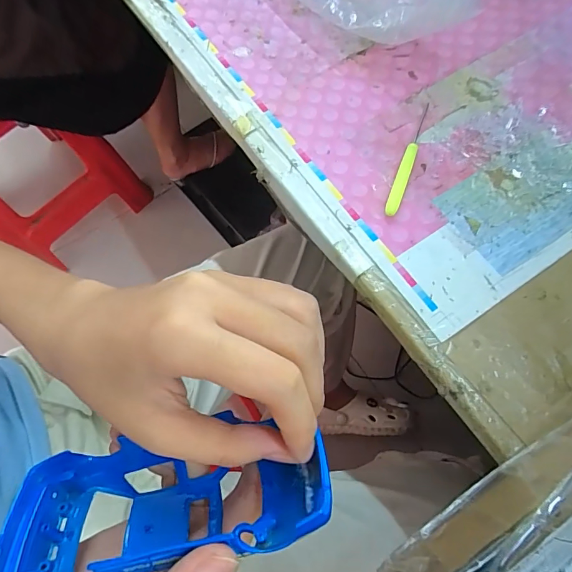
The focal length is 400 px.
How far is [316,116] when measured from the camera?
31.2 cm

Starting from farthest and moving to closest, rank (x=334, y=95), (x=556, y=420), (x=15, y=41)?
(x=15, y=41) > (x=334, y=95) > (x=556, y=420)

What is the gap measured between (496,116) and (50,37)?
700 millimetres

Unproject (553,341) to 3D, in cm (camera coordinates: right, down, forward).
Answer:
(16.2, 3.4, 24.0)

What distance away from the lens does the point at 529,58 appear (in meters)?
0.33

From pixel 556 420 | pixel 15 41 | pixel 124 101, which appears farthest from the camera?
pixel 124 101

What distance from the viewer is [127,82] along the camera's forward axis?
733 mm

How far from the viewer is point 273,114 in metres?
0.31

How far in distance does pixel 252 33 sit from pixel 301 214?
0.611ft

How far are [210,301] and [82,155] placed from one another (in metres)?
0.99

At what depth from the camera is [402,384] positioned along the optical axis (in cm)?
94.6

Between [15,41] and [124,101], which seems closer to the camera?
[15,41]

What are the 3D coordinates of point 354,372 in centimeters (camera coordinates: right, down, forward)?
(17.0, 21.3, 97.6)

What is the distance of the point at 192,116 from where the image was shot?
0.98m

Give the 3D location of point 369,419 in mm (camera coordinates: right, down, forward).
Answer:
(176, 281, 836)

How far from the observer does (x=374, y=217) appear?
276 mm

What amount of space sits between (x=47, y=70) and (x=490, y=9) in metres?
0.67

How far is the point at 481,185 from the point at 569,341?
0.389ft

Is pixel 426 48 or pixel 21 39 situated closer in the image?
pixel 426 48

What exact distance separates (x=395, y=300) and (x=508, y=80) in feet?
0.72

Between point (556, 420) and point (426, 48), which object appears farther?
point (426, 48)

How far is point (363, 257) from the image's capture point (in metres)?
0.27

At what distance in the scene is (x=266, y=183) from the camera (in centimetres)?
30.7
